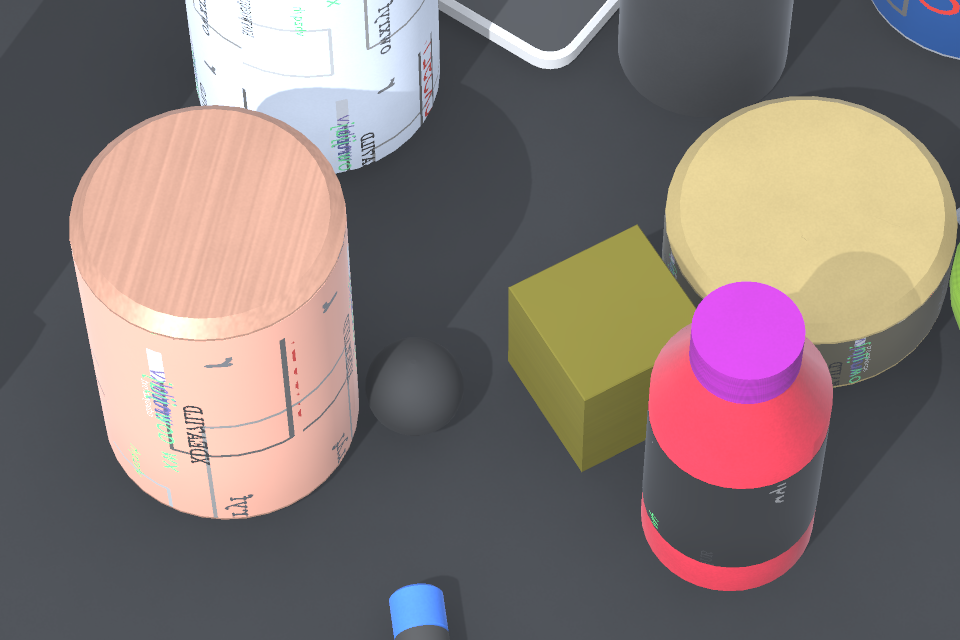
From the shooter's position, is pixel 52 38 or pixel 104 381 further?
pixel 52 38

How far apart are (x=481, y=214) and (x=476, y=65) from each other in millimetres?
55

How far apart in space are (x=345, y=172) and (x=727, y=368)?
0.197 metres

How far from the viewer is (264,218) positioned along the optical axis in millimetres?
964

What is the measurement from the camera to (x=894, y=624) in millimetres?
1024

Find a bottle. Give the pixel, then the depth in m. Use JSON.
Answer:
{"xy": [735, 440], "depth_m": 0.963}

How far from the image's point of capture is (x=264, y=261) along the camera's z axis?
95.7cm

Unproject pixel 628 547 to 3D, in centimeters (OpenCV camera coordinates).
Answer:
(4.2, 6.5, 103.7)

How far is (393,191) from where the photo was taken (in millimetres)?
1099

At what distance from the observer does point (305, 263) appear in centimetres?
95.7

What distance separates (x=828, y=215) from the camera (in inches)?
41.43

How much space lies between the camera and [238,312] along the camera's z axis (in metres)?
0.949

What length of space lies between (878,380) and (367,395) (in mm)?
151

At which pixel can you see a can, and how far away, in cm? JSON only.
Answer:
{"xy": [218, 309], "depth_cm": 95.0}

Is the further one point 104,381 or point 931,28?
point 931,28

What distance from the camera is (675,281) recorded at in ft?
3.387

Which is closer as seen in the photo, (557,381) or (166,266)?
(166,266)

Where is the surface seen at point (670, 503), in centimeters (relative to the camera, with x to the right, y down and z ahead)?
(5.3, 5.1, 100.1)

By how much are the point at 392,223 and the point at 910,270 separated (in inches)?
6.26
